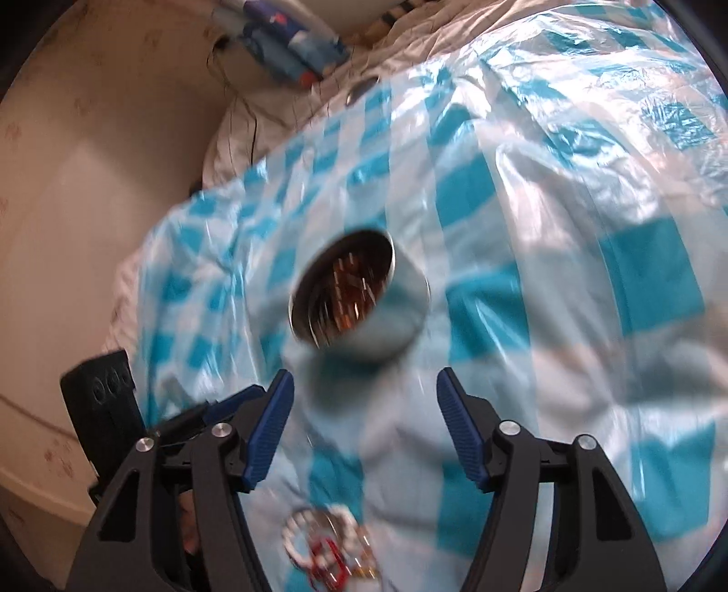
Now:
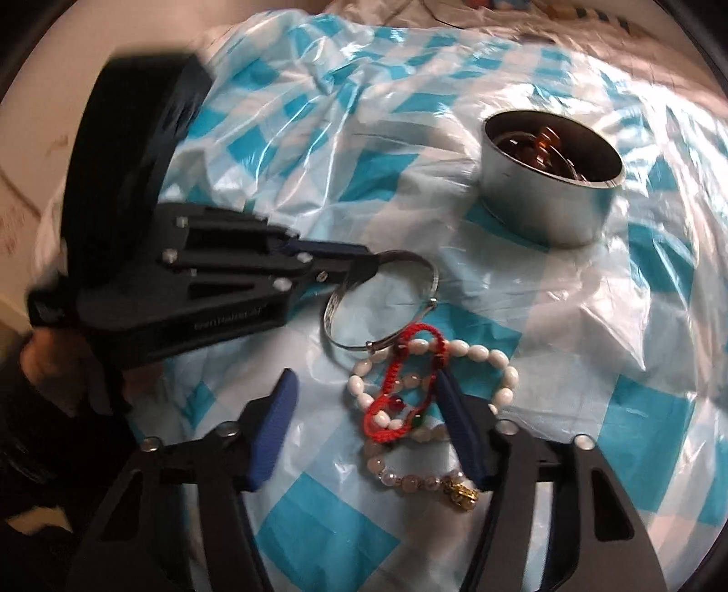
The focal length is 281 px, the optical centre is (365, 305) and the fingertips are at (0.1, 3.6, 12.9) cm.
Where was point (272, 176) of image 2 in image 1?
[225, 373]
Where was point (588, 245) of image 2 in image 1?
[412, 341]
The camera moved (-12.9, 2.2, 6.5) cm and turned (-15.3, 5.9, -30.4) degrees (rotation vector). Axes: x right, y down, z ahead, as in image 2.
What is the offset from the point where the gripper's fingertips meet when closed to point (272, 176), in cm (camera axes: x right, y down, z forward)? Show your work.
Same point in image 1: (225, 373)
Lens distortion: too large to triangulate
Depth by eye ≈ 25.9 cm
Right of the camera ≈ -9.7 cm
Down from the camera ≈ -13.4 cm
From the fingertips = (right, down, depth) - fingertips = (-9.7, -13.4, 25.9) - (0.1, 3.6, 12.9) = (-9.8, -17.0, 13.0) cm
Between the fingers? no
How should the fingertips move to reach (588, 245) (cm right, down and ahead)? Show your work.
Same point in image 1: (412, 341)
Lens distortion: too large to triangulate
Depth by eye ≈ 12.5 cm
Right of the camera ≈ 13.3 cm
Down from the camera ≈ -3.6 cm
From the fingertips = (right, down, depth) - fingertips = (13.3, -3.6, 12.5) - (0.1, 3.6, 12.9) = (13.2, -7.2, -0.4) cm
Between the fingers? no
